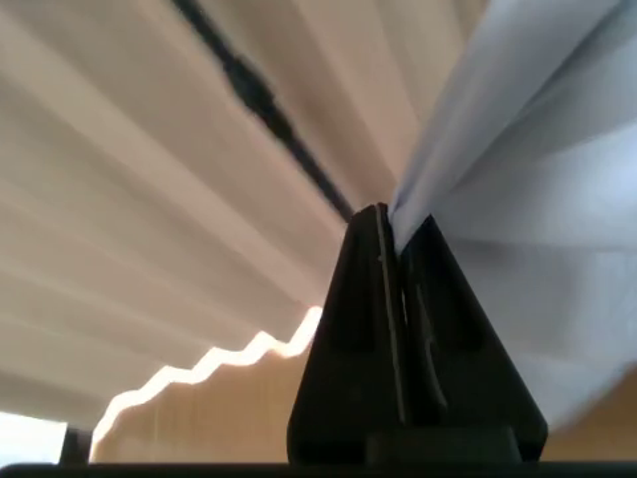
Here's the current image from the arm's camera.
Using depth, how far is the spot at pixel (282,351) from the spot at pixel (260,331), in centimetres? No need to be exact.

That's roughly 16 cm.

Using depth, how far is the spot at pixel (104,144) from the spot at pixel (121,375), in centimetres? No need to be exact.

That's roughly 92 cm.

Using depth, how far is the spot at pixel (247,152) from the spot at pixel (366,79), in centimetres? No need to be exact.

That's roughly 23 cm.

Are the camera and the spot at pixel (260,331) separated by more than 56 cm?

Yep

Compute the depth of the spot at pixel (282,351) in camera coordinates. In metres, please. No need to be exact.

Close to 1.32 m.

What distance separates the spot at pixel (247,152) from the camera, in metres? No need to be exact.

Somewhere near 0.75 m.

